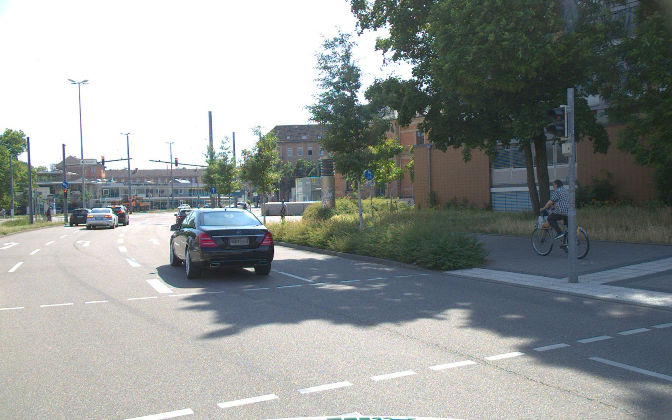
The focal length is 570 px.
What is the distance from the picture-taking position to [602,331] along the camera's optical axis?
6.72 meters

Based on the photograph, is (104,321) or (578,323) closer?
(578,323)

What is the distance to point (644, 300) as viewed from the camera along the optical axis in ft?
28.6

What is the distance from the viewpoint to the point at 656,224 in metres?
17.1

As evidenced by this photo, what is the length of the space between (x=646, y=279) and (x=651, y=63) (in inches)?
314

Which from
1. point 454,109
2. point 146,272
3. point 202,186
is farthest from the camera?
point 202,186

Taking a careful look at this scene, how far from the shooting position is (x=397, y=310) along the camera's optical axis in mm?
8349

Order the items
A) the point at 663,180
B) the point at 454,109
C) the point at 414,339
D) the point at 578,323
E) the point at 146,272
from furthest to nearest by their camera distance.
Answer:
the point at 663,180, the point at 454,109, the point at 146,272, the point at 578,323, the point at 414,339

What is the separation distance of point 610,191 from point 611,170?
109cm

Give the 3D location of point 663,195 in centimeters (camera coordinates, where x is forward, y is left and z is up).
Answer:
(2737, -1557, 53)

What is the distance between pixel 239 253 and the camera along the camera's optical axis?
11604 mm

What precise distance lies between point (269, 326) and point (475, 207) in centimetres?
2634

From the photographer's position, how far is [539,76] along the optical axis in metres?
18.0

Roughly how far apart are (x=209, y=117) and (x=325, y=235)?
140ft

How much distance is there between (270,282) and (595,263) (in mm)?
7209

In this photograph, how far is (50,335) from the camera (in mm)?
6870

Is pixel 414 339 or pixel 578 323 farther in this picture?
pixel 578 323

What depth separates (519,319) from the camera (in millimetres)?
7531

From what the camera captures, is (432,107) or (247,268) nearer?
(247,268)

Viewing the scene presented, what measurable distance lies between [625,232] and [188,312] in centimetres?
1358

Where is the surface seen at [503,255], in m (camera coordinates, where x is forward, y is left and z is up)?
(14.78, -4.24, -1.23)

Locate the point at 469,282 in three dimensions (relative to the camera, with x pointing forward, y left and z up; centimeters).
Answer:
(1128, -256, -144)

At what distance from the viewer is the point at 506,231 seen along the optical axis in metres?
21.1
